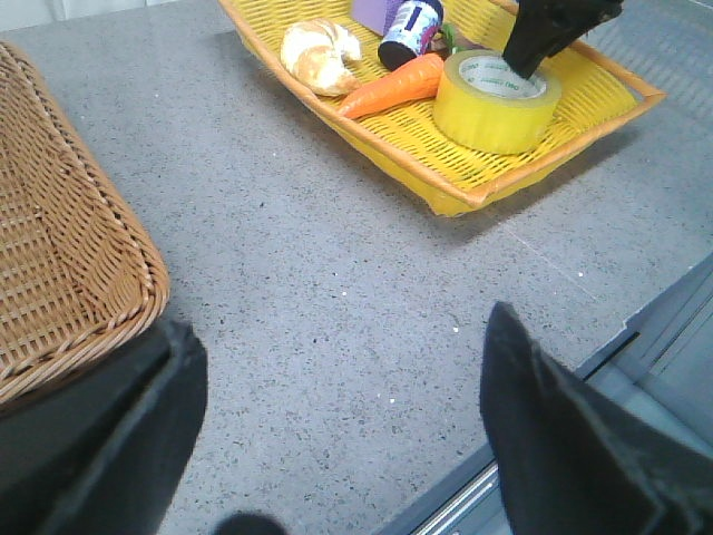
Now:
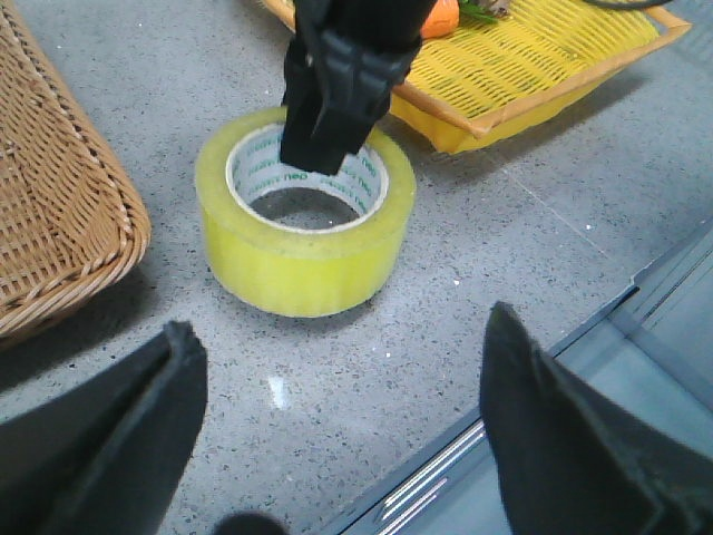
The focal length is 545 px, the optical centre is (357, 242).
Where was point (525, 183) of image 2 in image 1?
[518, 234]
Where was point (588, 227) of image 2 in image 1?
[580, 275]
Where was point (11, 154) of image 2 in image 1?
[39, 217]
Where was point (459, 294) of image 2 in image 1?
[459, 341]
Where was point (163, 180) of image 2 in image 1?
[178, 238]
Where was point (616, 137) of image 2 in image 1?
[604, 189]
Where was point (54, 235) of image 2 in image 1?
[78, 293]
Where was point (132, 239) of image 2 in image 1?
[153, 294]
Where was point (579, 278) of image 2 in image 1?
[573, 323]
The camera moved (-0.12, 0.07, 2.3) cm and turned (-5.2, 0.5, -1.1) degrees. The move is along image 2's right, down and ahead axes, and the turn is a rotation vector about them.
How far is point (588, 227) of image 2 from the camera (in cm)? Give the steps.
Same point in image 1: (580, 275)
Lens distortion: small
Without the rotation = (580, 275) rotated by (5.2, -0.5, 1.1) degrees = (574, 230)
Parallax in x = 574 − 588 = -14 px
Pixels from centre = 574 − 357 = 217 px
Depth = (focal length × move right − pixels from centre × move ahead) ÷ parallax = (545 × (-0.12) − 217 × 2.3) ÷ (-14) = (-65.4 − 499.1) ÷ (-14) = -564.5 ÷ (-14) = 40.3 cm
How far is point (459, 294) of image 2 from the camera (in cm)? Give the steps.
Same point in image 1: (459, 341)
Lens distortion: small
Without the rotation = (459, 341) rotated by (5.2, -0.5, 1.1) degrees = (451, 292)
Parallax in x = 451 − 459 = -8 px, too small to triangulate
Estimated depth ≈ 34.5 cm
